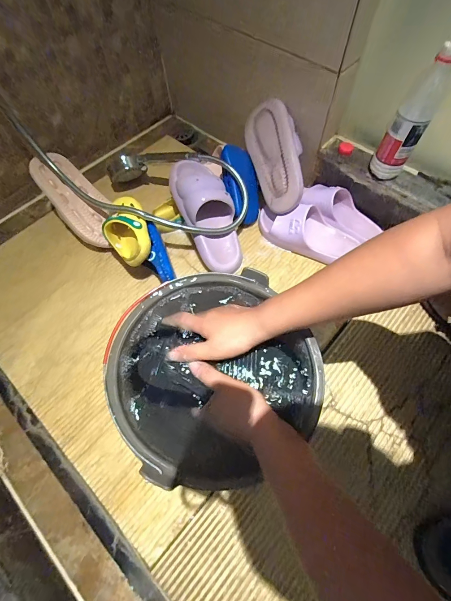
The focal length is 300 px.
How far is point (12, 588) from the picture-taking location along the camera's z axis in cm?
36.0

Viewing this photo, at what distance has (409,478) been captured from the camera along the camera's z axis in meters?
0.457

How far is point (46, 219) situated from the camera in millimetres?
721

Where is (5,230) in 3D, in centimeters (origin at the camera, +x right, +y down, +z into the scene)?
(-55.8, -17.7, 75.0)

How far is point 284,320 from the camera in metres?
0.346

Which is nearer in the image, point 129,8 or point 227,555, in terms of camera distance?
point 227,555

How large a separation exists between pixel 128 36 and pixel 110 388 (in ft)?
2.765

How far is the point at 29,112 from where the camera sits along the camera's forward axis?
0.665m

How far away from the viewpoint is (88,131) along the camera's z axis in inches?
30.70

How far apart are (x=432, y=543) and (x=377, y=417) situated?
6.93 inches

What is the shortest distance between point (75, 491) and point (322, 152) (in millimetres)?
825

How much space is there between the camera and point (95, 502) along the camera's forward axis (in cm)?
47.3

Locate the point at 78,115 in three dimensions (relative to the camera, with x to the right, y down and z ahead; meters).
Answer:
(-0.368, -0.464, 0.740)

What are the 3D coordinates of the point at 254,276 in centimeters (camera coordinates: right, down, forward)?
(4.3, -3.5, 43.9)

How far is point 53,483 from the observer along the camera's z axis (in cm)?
49.0

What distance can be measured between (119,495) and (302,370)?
356 mm

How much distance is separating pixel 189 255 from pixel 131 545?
21.03 inches

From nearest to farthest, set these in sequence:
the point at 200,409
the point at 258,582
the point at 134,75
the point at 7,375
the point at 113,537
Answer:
1. the point at 200,409
2. the point at 258,582
3. the point at 113,537
4. the point at 7,375
5. the point at 134,75

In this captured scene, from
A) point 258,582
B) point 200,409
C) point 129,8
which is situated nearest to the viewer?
point 200,409

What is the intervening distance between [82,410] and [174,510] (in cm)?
23.0

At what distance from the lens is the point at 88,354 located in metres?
0.579

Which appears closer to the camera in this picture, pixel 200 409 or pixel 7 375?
pixel 200 409

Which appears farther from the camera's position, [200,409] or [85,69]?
[85,69]
